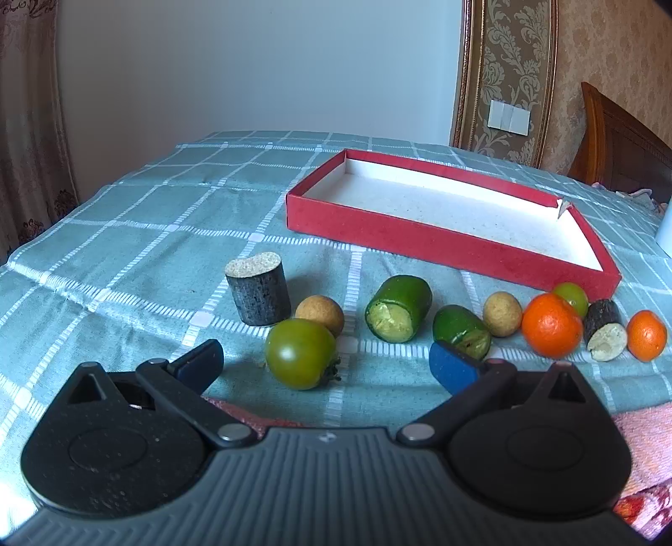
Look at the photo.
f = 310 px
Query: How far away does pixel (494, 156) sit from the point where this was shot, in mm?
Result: 870 millimetres.
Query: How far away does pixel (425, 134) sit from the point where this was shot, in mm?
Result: 874 millimetres.
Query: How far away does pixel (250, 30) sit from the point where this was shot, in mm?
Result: 662 millimetres.
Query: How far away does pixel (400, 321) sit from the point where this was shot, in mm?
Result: 166 millimetres.
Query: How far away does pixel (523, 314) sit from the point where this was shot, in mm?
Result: 171 millimetres.
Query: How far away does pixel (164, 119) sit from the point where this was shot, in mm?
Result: 763 millimetres.
